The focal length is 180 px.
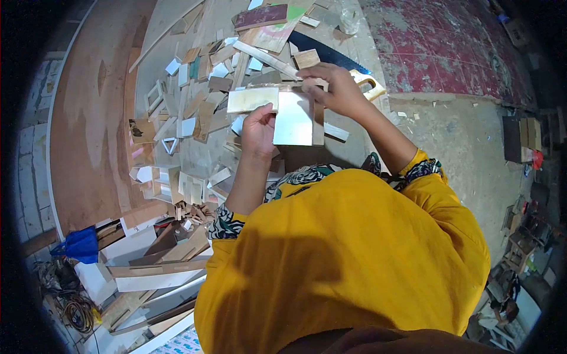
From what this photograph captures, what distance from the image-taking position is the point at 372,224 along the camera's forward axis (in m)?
0.198

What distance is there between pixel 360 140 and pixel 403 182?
0.755ft

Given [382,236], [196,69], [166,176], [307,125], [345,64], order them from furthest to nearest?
[166,176], [196,69], [345,64], [307,125], [382,236]

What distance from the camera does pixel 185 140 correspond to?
1.970ft

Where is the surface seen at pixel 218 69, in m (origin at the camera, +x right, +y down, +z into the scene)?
(-0.265, -0.406, 0.515)

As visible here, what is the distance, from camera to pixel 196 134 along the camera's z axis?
1.858ft

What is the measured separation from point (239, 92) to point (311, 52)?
0.300 m

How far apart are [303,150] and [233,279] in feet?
1.420

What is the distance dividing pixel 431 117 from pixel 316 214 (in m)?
1.383

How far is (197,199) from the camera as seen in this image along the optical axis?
0.614 metres

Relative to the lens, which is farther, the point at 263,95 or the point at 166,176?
the point at 166,176

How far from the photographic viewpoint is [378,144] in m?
0.314

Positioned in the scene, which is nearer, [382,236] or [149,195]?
[382,236]

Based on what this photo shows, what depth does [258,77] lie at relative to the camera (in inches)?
19.98

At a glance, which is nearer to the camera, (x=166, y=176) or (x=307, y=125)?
(x=307, y=125)

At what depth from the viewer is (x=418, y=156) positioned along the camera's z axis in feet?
0.941

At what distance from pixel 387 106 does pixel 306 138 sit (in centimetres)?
32.8

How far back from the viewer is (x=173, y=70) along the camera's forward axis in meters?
0.523

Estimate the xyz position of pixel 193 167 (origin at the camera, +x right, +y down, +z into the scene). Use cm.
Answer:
(-38.5, -5.9, 62.1)

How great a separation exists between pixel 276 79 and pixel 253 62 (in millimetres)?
114

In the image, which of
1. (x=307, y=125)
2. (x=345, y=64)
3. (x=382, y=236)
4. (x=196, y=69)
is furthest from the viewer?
(x=196, y=69)

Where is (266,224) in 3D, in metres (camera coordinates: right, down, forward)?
(-0.040, 0.061, 0.265)

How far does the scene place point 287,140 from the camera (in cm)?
34.2
